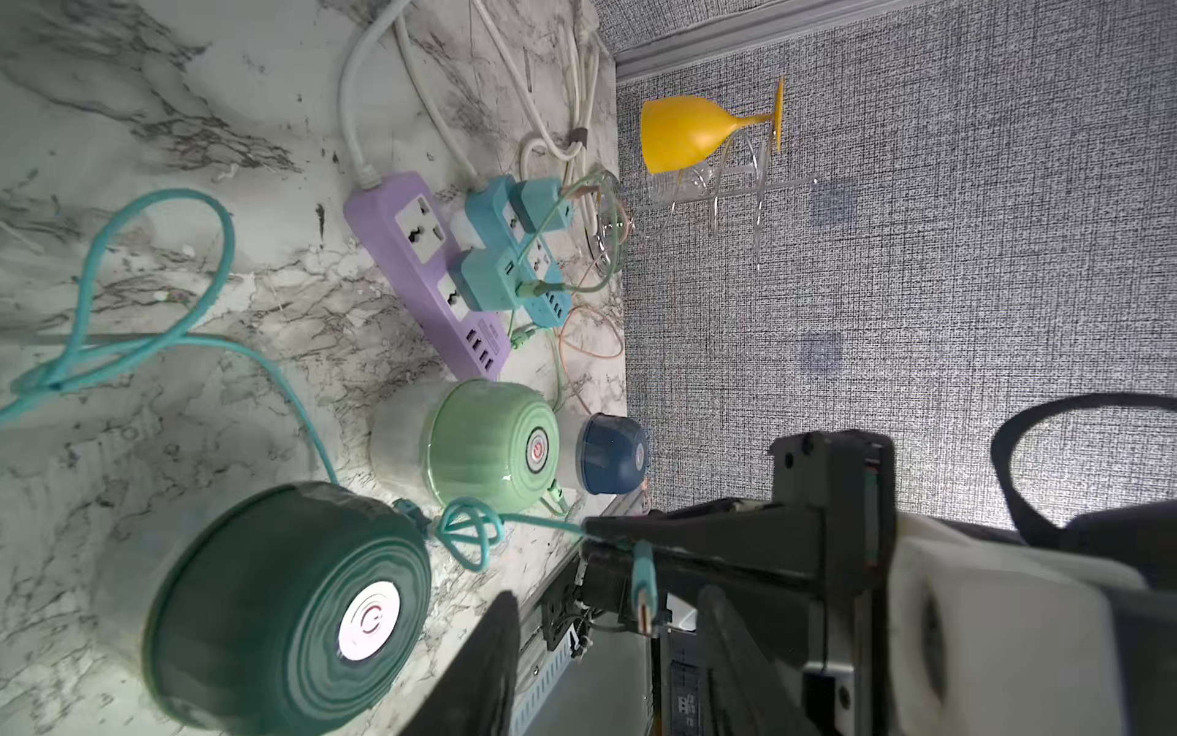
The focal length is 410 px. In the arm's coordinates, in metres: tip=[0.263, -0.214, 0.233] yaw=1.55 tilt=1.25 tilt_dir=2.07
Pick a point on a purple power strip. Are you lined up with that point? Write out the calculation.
Purple power strip: at (414, 254)
Going straight down, the gripper lands at: (205, 525)
Gap right in the picture ≈ 0.121 m
Gap up in the picture ≈ 0.131 m
Picture right, in the arm's axes = (cos(yaw), sin(yaw)) = (cos(1.55), sin(1.55)) = (0.021, 1.000)
Picture up, in the arm's axes = (-sin(yaw), cos(yaw)) = (-1.000, 0.021)
Move = gap right · picture right + gap up · picture up = 0.121 · (0.021, 1.000) + 0.131 · (-1.000, 0.021) = (-0.128, 0.124) m
New position = tip + move = (0.263, -0.214) + (-0.128, 0.124) = (0.135, -0.090) m
Distance to move = √((-0.128)² + 0.124²) = 0.178 m
Lined up (within 0.02 m)? 0.178 ≥ 0.02, so no
